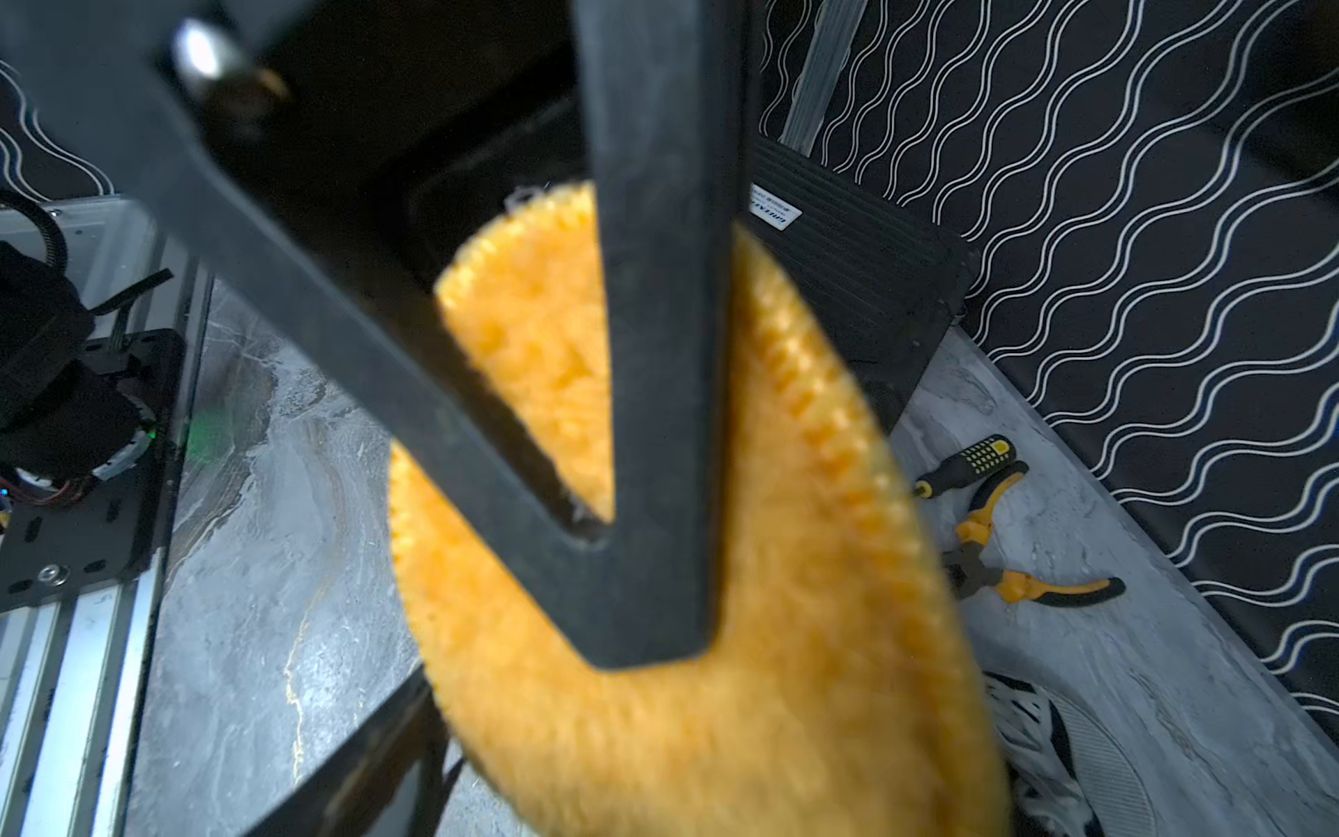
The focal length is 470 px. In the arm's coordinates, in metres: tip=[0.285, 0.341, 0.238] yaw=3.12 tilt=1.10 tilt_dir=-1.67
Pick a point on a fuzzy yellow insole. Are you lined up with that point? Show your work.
Fuzzy yellow insole: pixel (820, 727)
Where the gripper would land, going straight down: (590, 742)
Gap right in the image ≈ 0.009 m
Gap up in the image ≈ -0.011 m (measured parallel to the ground, though from here the point appears above the landing spot)
Image right, in the arm's axes = (cos(yaw), sin(yaw)) = (cos(3.12), sin(3.12)) = (-1.000, 0.022)
Image up, in the arm's axes = (-sin(yaw), cos(yaw)) = (-0.022, -1.000)
Move = gap right · image right + gap up · image up = 0.009 · (-1.000, 0.022) + (-0.011) · (-0.022, -1.000) = (-0.009, 0.011) m
Goal = tip + move = (0.285, 0.341) + (-0.009, 0.011) = (0.276, 0.352) m
Length of the move = √((-0.009)² + 0.011²) = 0.014 m
Lined up (within 0.02 m)? 0.014 < 0.02, so yes
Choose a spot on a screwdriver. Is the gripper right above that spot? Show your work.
Screwdriver: pixel (983, 457)
Where the gripper would land, going straight down: (590, 742)
Gap right in the image ≈ 0.311 m
Gap up in the image ≈ 0.191 m
Image right, in the arm's axes = (cos(yaw), sin(yaw)) = (cos(3.12), sin(3.12)) = (-1.000, 0.022)
Image up, in the arm's axes = (-sin(yaw), cos(yaw)) = (-0.022, -1.000)
Move = gap right · image right + gap up · image up = 0.311 · (-1.000, 0.022) + 0.191 · (-0.022, -1.000) = (-0.315, -0.184) m
Goal = tip + move = (0.285, 0.341) + (-0.315, -0.184) = (-0.030, 0.157) m
Length of the move = √((-0.315)² + (-0.184)²) = 0.365 m
Lined up (within 0.02 m)? 0.365 ≥ 0.02, so no
